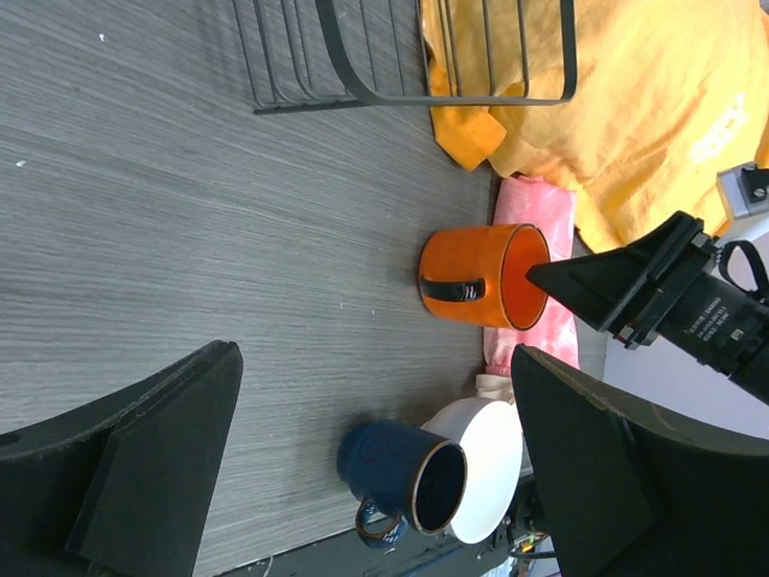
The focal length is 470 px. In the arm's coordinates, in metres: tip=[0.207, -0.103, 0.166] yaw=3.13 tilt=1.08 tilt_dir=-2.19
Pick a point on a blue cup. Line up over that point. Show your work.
Blue cup: at (404, 471)
Going straight down, the gripper lands at: (166, 311)
Gap right in the image ≈ 0.123 m
Gap up in the image ≈ -0.111 m
Image right, in the arm's axes = (cos(yaw), sin(yaw)) = (cos(3.13), sin(3.13)) = (-1.000, 0.012)
Image up, in the arm's axes = (-sin(yaw), cos(yaw)) = (-0.012, -1.000)
Move = gap right × image right + gap up × image up = 0.123 × (-1.000, 0.012) + (-0.111) × (-0.012, -1.000) = (-0.122, 0.112) m
Goal = tip + move = (0.207, -0.103) + (-0.122, 0.112) = (0.085, 0.009) m
Length of the move = √((-0.122)² + 0.112²) = 0.166 m
Lined up already (within 0.02 m)? 0.166 ≥ 0.02, so no
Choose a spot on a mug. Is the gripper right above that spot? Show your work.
Mug: at (474, 269)
Going straight down, the gripper lands at: (166, 311)
Gap right in the image ≈ 0.210 m
Gap up in the image ≈ 0.020 m
Image right, in the arm's axes = (cos(yaw), sin(yaw)) = (cos(3.13), sin(3.13)) = (-1.000, 0.012)
Image up, in the arm's axes = (-sin(yaw), cos(yaw)) = (-0.012, -1.000)
Move = gap right × image right + gap up × image up = 0.210 × (-1.000, 0.012) + 0.020 × (-0.012, -1.000) = (-0.210, -0.017) m
Goal = tip + move = (0.207, -0.103) + (-0.210, -0.017) = (-0.003, -0.120) m
Length of the move = √((-0.210)² + (-0.017)²) = 0.211 m
Lined up (within 0.02 m)? 0.211 ≥ 0.02, so no
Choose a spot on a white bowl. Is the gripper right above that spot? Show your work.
White bowl: at (484, 426)
Going straight down, the gripper lands at: (166, 311)
Gap right in the image ≈ 0.233 m
Gap up in the image ≈ -0.110 m
Image right, in the arm's axes = (cos(yaw), sin(yaw)) = (cos(3.13), sin(3.13)) = (-1.000, 0.012)
Image up, in the arm's axes = (-sin(yaw), cos(yaw)) = (-0.012, -1.000)
Move = gap right × image right + gap up × image up = 0.233 × (-1.000, 0.012) + (-0.110) × (-0.012, -1.000) = (-0.232, 0.113) m
Goal = tip + move = (0.207, -0.103) + (-0.232, 0.113) = (-0.025, 0.010) m
Length of the move = √((-0.232)² + 0.113²) = 0.258 m
Lined up (within 0.02 m)? 0.258 ≥ 0.02, so no
